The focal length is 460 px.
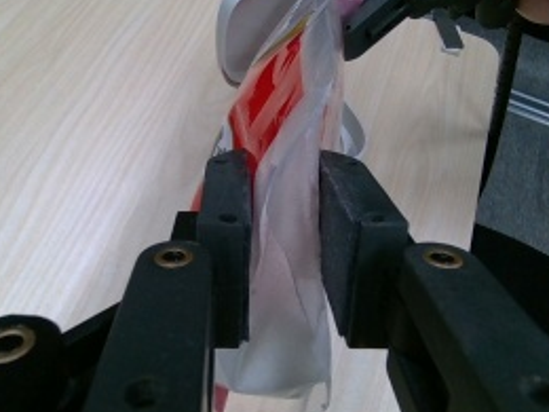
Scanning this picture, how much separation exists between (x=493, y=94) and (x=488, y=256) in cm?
16.9

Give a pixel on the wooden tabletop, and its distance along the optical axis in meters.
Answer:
(15, 148), 0.376 meters

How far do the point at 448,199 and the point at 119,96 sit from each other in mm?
314

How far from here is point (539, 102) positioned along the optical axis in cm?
133.7

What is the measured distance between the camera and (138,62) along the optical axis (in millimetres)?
434

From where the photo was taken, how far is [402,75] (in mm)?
474

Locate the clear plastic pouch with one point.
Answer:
[284,136]

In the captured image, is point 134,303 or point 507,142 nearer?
point 134,303

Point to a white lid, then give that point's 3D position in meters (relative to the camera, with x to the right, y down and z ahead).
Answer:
[252, 9], at (-0.013, -0.114, 0.262)

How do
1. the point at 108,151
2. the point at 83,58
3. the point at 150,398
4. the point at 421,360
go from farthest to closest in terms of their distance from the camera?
the point at 83,58 → the point at 108,151 → the point at 421,360 → the point at 150,398

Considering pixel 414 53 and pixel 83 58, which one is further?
pixel 414 53

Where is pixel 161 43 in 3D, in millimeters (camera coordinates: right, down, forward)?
(-113, -163, 448)

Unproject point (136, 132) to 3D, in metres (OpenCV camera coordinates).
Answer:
(-0.123, -0.066, 0.400)

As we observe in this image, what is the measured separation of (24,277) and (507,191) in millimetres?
1173

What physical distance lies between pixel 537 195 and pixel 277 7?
1.16 meters

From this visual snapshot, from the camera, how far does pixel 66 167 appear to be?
1.232 ft

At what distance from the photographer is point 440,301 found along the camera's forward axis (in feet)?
0.22

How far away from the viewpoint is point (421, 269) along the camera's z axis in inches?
2.93

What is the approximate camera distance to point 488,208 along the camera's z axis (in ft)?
3.84

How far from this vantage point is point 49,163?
37.5 centimetres
